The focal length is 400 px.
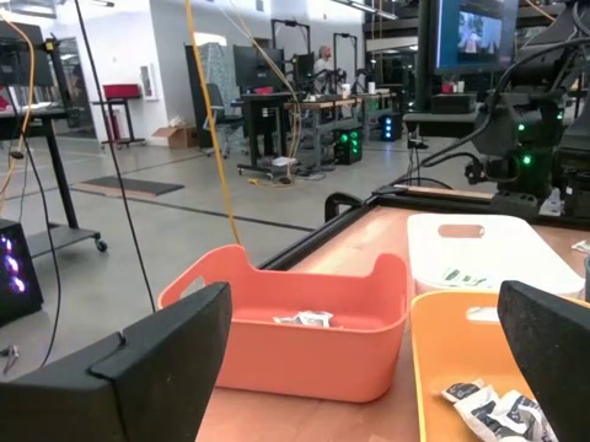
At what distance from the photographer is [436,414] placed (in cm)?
27.3

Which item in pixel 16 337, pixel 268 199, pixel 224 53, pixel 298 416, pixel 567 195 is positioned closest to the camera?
pixel 298 416

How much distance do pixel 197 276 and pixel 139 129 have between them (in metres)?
5.300

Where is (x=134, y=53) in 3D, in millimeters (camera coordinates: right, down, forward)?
(-1872, -1971, 4826)

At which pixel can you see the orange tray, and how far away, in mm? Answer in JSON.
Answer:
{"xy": [298, 332], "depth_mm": 274}

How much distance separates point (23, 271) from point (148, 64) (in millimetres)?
3606

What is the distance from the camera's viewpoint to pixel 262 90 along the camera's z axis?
12.462ft

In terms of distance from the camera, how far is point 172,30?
15.809ft

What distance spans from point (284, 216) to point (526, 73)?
2.313 meters

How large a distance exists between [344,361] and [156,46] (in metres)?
5.166

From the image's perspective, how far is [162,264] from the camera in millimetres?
2217

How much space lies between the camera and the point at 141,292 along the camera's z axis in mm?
1983

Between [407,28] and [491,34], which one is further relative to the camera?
[407,28]

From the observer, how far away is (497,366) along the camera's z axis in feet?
0.990

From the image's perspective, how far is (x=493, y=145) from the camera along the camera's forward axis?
516 mm

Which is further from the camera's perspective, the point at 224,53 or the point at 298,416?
the point at 224,53

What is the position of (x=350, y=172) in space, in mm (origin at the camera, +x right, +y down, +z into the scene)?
(541, -463, 3783)

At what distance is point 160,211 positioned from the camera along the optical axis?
3.093m
